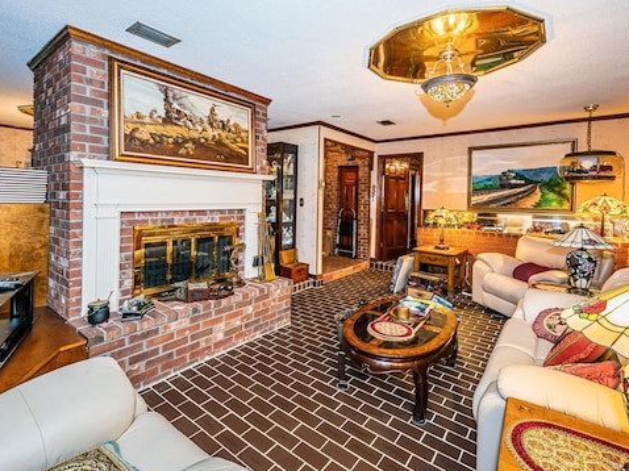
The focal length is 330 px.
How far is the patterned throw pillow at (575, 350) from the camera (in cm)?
180.6
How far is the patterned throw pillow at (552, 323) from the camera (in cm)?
242.2
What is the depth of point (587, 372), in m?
1.554
